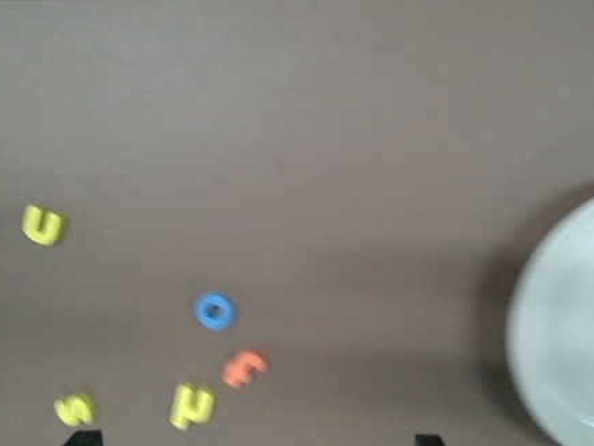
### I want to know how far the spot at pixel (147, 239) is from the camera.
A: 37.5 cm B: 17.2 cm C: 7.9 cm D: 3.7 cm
A

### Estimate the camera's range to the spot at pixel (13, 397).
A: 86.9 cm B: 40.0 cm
B

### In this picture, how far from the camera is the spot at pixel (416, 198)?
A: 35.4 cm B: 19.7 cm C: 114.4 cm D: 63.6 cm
A

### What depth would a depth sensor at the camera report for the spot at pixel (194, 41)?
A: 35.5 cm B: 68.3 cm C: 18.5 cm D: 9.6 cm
A

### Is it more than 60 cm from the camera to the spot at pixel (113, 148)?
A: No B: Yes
A

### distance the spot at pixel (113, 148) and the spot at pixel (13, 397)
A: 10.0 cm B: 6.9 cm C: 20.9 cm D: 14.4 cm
C

